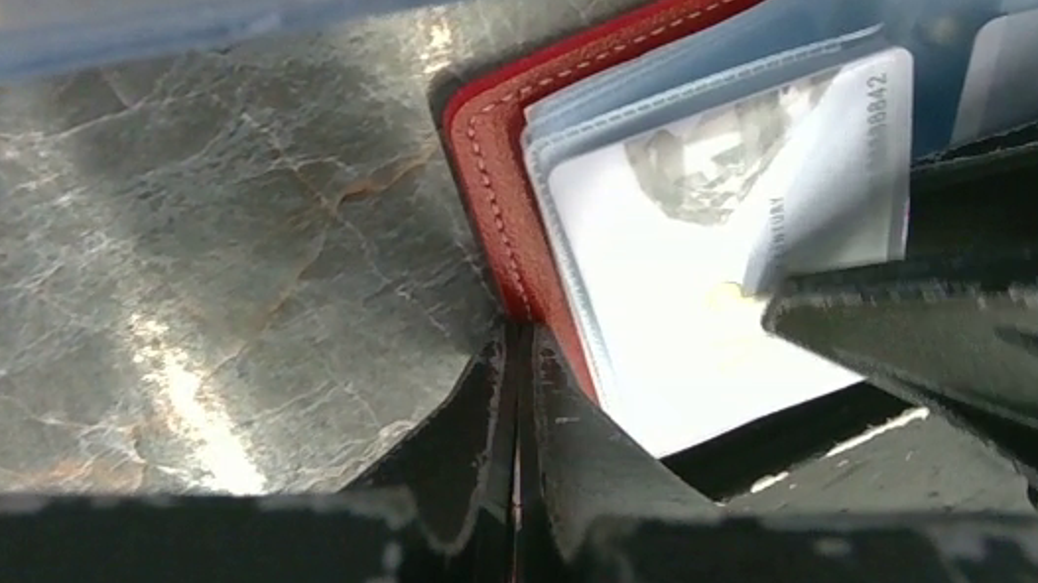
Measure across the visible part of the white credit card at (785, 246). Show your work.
Actual span ≈ 6.0 cm
Edge pixels: (578, 320), (905, 205)
Apparent span = √((905 - 578)² + (320 - 205)²) = 347 px
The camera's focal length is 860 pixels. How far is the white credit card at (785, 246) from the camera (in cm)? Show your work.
Depth = focal length × actual span / apparent span = 860 × 6.0 / 347 = 14.9 cm
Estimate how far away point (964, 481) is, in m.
0.27
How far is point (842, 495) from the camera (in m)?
0.24
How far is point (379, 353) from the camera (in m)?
0.14
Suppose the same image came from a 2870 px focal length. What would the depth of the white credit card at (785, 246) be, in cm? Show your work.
Depth = focal length × actual span / apparent span = 2870 × 6.0 / 347 = 49.6 cm
